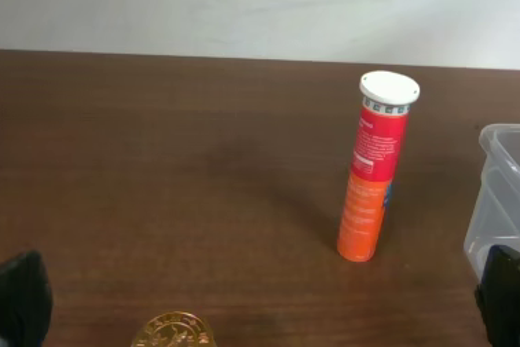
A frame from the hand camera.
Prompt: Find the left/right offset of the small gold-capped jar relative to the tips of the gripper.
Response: 5.4 cm to the left

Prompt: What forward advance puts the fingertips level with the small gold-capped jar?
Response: Around 10.2 cm

